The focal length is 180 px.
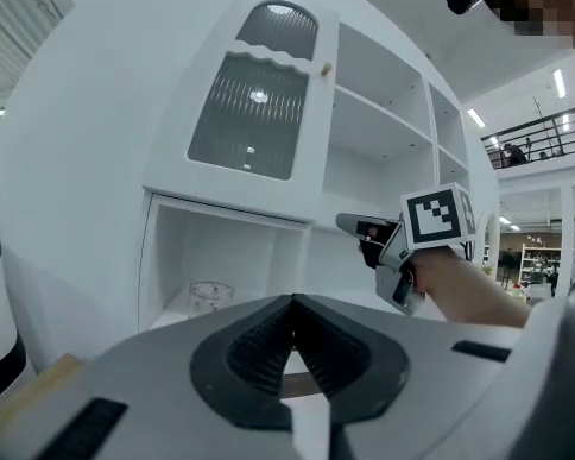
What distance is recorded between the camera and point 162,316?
1.048ft

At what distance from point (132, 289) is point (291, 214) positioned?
302 millimetres

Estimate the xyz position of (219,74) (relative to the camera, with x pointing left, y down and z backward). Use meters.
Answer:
(0.129, -0.283, -0.245)

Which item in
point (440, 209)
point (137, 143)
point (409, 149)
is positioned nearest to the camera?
point (440, 209)

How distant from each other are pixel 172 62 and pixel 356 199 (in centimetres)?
83.2

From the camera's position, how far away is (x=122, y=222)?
0.422 metres

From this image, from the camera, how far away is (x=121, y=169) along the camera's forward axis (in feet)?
1.323

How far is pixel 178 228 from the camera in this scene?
384mm

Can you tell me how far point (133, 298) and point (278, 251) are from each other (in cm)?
33.0

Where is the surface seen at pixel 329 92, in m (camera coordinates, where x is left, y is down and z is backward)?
(-0.089, -0.284, -0.301)

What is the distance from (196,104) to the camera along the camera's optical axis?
24.1cm

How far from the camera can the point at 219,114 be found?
25.5 cm

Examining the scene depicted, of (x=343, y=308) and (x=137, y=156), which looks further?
(x=137, y=156)

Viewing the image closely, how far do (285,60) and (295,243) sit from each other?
1.260ft

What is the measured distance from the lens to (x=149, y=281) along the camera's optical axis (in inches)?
10.25

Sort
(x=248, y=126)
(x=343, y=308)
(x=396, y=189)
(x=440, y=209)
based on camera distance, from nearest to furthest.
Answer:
(x=343, y=308) → (x=440, y=209) → (x=248, y=126) → (x=396, y=189)

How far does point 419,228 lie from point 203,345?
8.41 inches

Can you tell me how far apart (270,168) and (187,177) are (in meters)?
0.135

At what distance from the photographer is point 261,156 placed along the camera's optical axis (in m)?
0.279

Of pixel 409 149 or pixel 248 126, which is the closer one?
pixel 248 126

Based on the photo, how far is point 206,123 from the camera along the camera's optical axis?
0.821 feet

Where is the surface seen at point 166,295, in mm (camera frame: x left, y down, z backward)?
(269, 155, -359)

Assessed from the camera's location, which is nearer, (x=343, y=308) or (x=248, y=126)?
(x=343, y=308)
